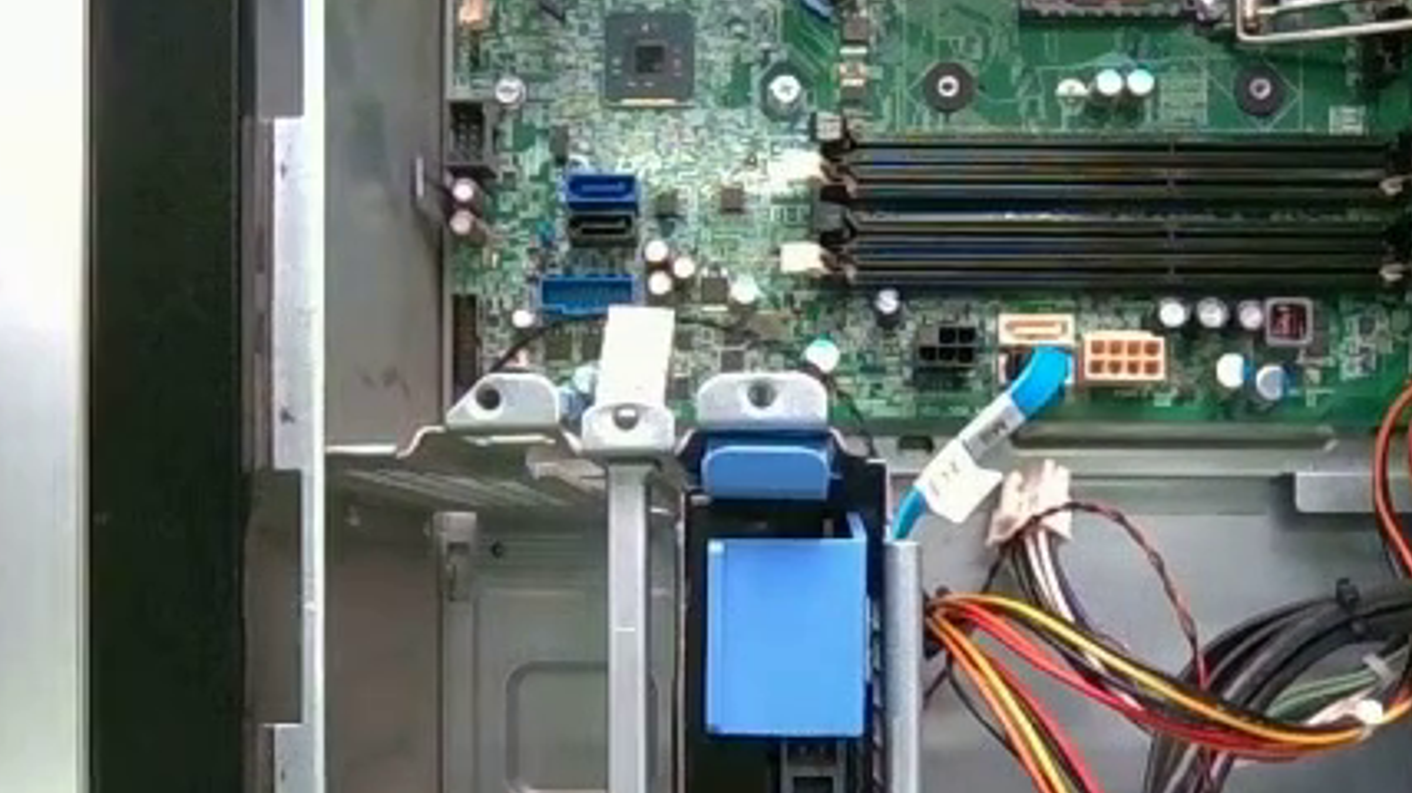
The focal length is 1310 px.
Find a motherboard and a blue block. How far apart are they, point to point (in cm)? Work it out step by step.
Motherboard: at (858, 71), depth ≈ 31.5 cm
Blue block: at (785, 596), depth ≈ 17.5 cm
Gap across the image ≈ 12.7 cm
Depth gap = 31.5 - 17.5 = 14.0 cm
Total distance = sqrt(gap across the image^2 + depth gap^2) = sqrt(12.7^2 + 14.0^2) = 18.9 cm
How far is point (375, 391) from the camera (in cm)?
27.4
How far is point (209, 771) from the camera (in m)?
0.160
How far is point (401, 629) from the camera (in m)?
0.293
